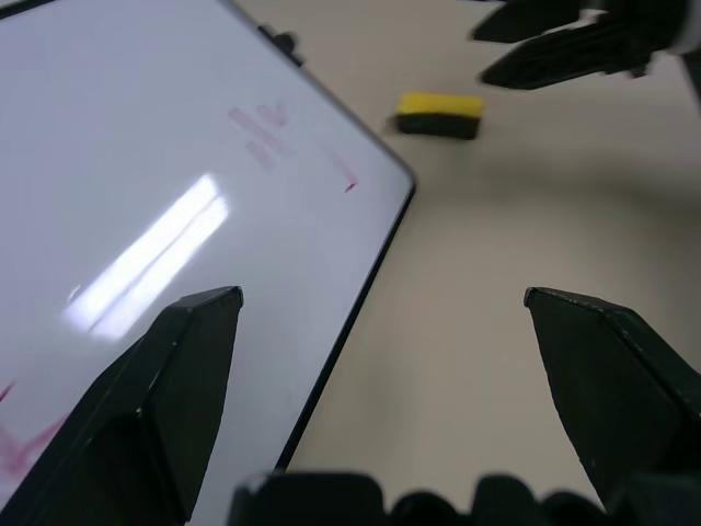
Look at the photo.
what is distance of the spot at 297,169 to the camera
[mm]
238 millimetres
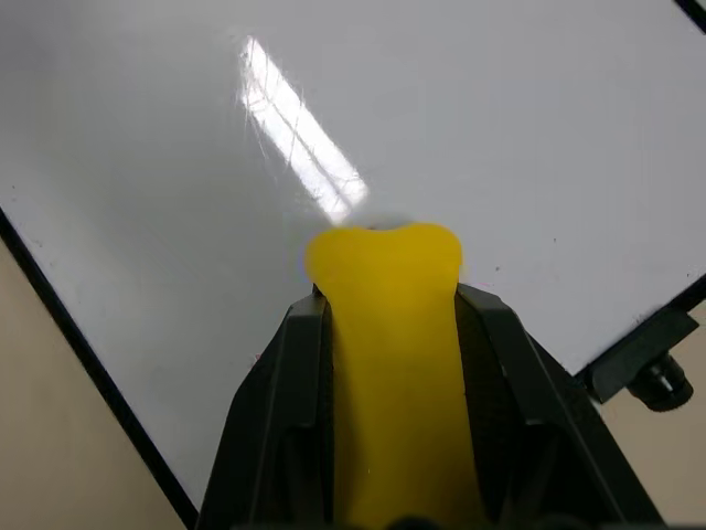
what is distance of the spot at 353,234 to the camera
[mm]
99 millimetres
